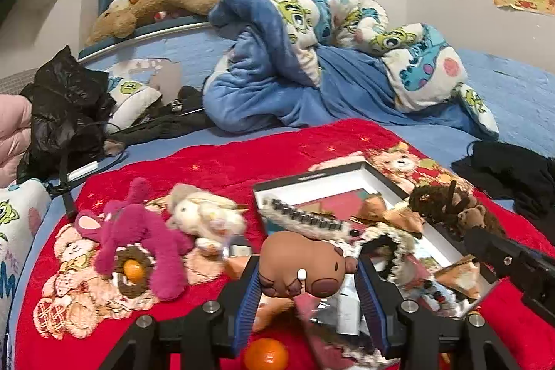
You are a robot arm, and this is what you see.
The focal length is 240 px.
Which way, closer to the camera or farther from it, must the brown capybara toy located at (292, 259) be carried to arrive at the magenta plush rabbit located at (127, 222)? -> Farther.
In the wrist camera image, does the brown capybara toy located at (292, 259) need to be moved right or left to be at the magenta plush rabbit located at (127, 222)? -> Left.
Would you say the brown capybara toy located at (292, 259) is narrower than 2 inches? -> Yes.
